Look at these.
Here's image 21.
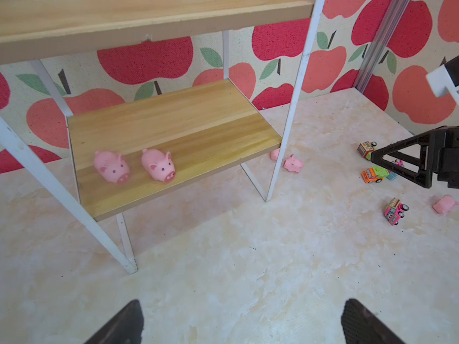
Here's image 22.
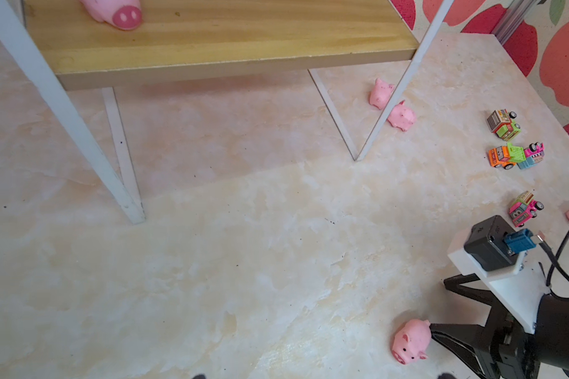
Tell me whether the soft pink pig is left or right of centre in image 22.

right

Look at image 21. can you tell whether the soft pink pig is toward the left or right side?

left

